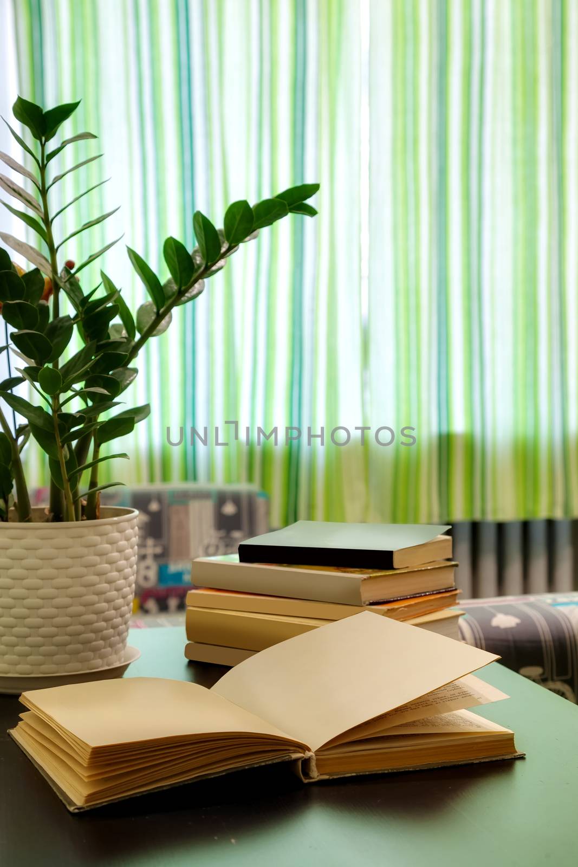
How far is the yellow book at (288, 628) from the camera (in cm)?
75.9
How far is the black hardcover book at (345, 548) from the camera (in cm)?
76.4
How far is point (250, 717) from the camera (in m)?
0.53
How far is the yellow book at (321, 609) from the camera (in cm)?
74.4
